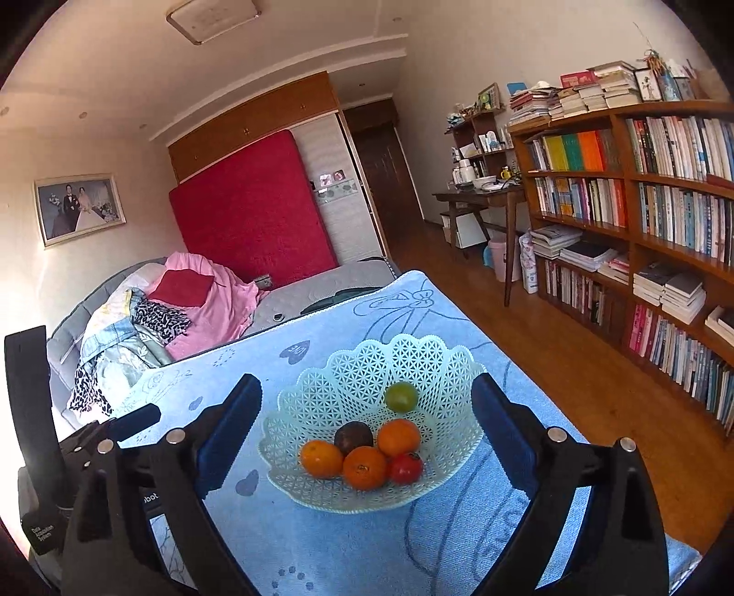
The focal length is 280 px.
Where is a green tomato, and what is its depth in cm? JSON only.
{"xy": [401, 396], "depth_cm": 27.3}
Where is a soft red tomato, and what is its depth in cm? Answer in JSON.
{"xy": [406, 466], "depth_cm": 19.3}
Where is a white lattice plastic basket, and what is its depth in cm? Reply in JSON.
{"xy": [327, 398], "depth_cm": 31.5}
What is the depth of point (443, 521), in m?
0.16
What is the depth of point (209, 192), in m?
2.91
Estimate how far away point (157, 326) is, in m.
1.18
